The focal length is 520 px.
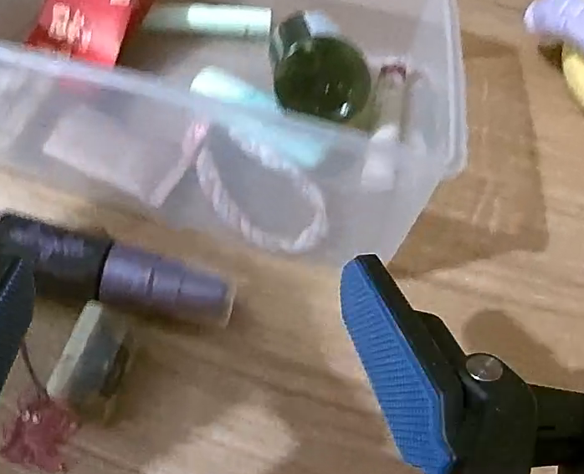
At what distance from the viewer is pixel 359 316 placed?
0.377 feet

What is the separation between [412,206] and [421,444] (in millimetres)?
95

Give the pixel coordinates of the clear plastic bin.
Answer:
[444,46]

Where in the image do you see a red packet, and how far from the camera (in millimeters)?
(102,1), 235 millimeters

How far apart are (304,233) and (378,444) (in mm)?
81

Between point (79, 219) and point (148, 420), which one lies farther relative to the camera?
point (79, 219)

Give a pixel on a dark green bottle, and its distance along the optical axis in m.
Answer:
(320, 73), 0.205 m

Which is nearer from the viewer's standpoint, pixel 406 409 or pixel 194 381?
pixel 406 409

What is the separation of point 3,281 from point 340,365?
0.12 metres

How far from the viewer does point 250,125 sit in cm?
14.7

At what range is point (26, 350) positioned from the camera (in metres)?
0.17

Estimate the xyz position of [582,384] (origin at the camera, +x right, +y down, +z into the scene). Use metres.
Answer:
(0.123, 0.066, 0.185)

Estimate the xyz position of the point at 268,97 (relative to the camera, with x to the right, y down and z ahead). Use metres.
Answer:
(-0.010, -0.063, 0.230)

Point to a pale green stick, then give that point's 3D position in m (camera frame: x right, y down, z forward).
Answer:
(217, 18), at (-0.039, -0.121, 0.267)

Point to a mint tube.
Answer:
(243,98)

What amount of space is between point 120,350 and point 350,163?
9.1 cm

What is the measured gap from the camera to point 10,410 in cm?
15.2

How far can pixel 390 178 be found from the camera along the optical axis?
15.3cm

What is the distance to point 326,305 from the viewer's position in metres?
0.20

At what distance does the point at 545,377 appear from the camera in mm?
186

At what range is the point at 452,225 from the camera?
22.4 cm
